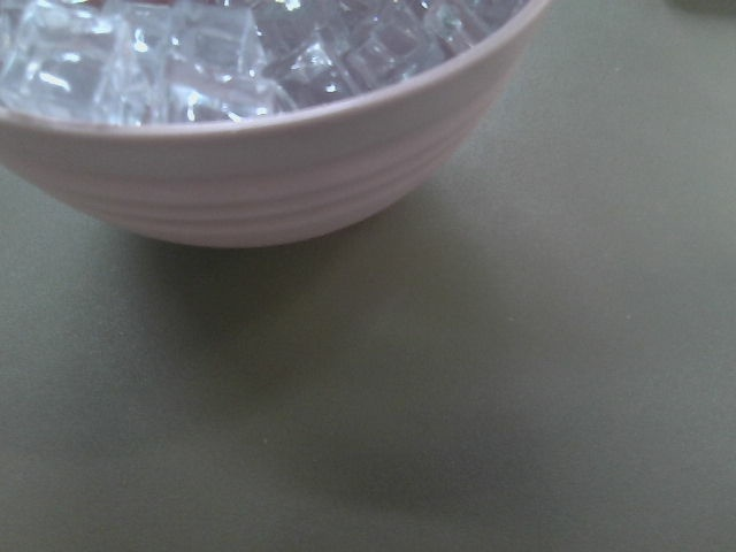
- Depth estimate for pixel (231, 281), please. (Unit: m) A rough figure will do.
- 0.19 m
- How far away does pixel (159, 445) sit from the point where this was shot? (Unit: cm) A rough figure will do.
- 16 cm
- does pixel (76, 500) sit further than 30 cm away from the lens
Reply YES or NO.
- NO
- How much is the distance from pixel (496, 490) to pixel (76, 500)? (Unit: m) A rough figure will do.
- 0.12 m
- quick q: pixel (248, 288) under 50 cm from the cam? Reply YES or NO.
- YES
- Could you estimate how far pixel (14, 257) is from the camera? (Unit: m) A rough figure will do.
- 0.20 m
